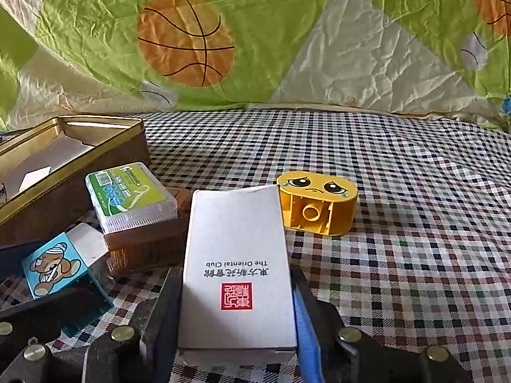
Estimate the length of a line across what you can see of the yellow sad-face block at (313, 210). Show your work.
Real span ≈ 4.6 cm
Edges: (310, 233), (319, 173)
Span in the image = √((319 − 310)² + (233 − 173)²) = 61 px
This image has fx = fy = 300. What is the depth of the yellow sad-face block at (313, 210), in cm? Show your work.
Depth = focal length × real span ÷ span in the image = 300 × 4.6 ÷ 61 = 22.6 cm
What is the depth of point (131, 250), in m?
0.169
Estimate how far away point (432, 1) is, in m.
0.316
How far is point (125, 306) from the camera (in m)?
0.169
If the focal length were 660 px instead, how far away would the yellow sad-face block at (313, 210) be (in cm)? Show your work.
Depth = focal length × real span ÷ span in the image = 660 × 4.6 ÷ 61 = 49.8 cm
